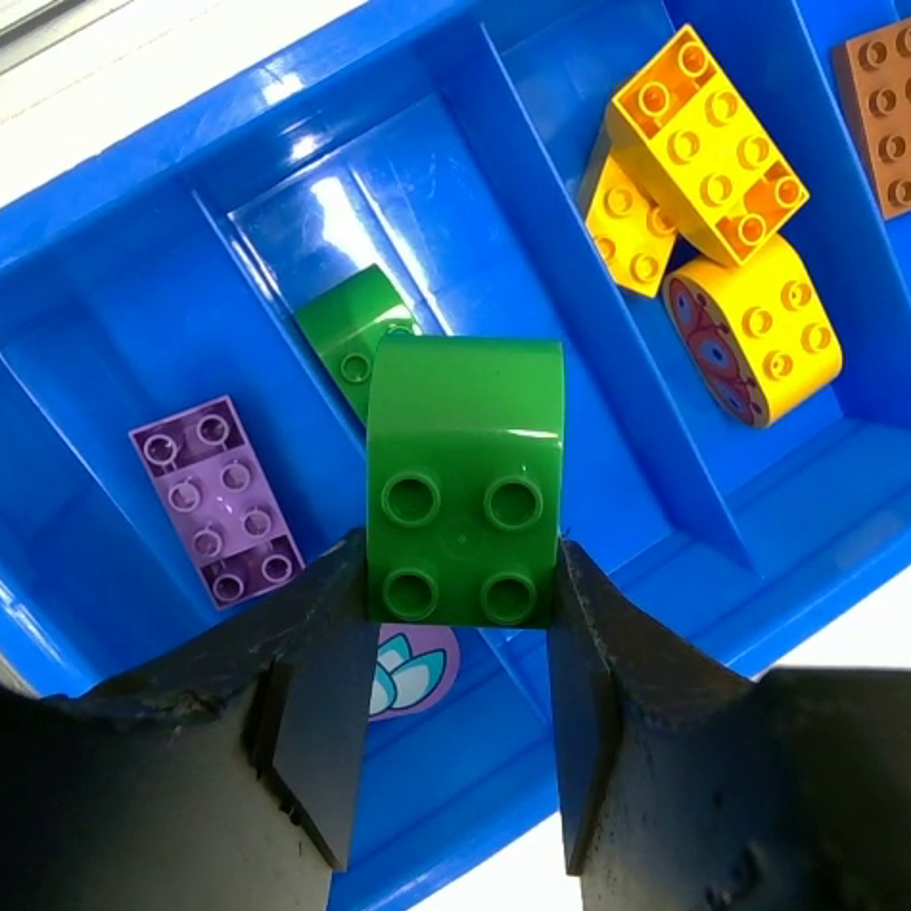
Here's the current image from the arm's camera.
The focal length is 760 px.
the depth move for the yellow lego at (x=754, y=327) to reach the green lego at (x=465, y=411), relative to the camera, is closer
From the camera's view, relative to the green lego at (x=465, y=411), the blue tray at (x=133, y=292) is on the left.
depth from camera, the blue tray at (x=133, y=292) vs the green lego at (x=465, y=411): farther
